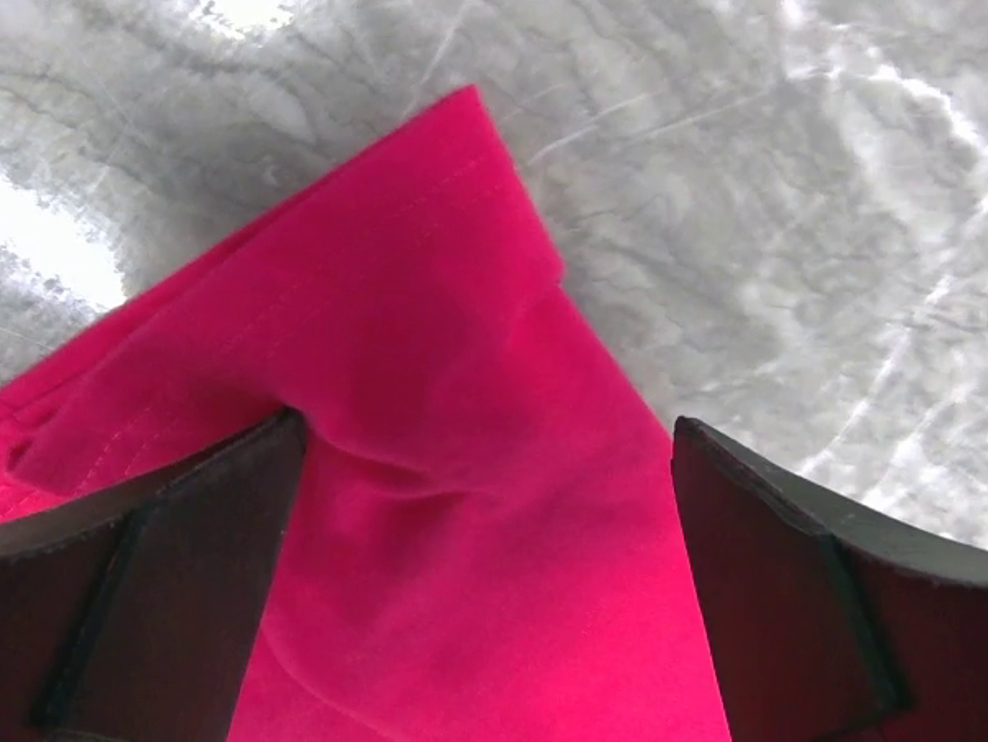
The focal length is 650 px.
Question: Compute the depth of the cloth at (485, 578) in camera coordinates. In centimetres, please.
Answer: approx. 17.7 centimetres

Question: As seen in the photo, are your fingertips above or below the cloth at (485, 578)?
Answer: above

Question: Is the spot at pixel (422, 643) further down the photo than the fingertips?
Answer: yes

